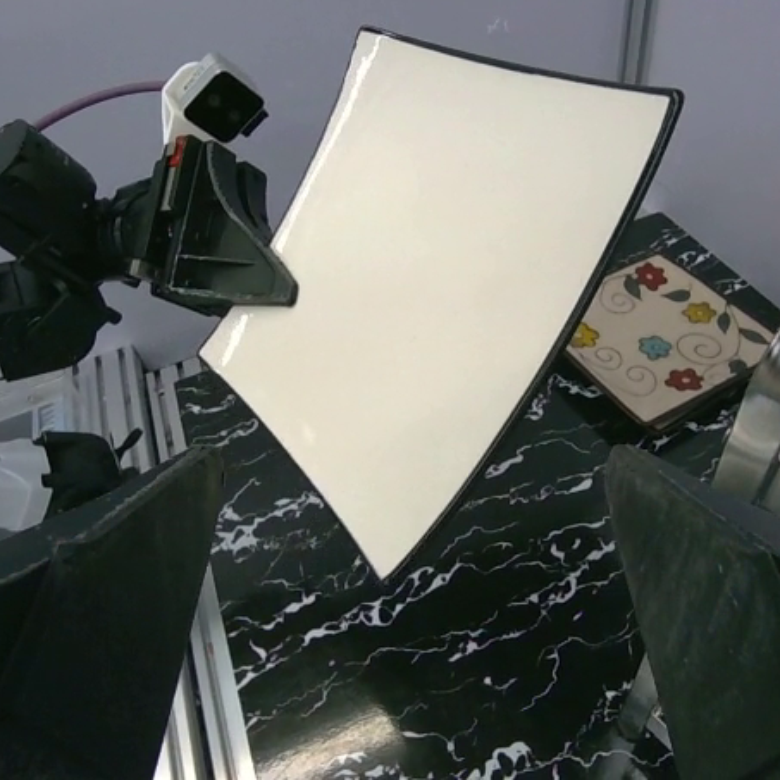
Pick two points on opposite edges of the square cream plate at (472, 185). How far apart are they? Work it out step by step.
Real size ≈ 21.1 cm
Opposite edges: (316, 485), (524, 68)
Size in the image = √((524 - 316)² + (485 - 68)²) = 466 px
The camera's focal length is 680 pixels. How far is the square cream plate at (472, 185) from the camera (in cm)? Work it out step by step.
Distance = focal length · real size / size in the image = 680 · 21.1 / 466 = 30.8 cm
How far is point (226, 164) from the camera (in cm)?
41.4
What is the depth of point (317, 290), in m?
0.361
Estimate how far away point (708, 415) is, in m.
0.708
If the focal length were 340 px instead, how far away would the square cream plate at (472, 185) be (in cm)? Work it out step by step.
Distance = focal length · real size / size in the image = 340 · 21.1 / 466 = 15.4 cm
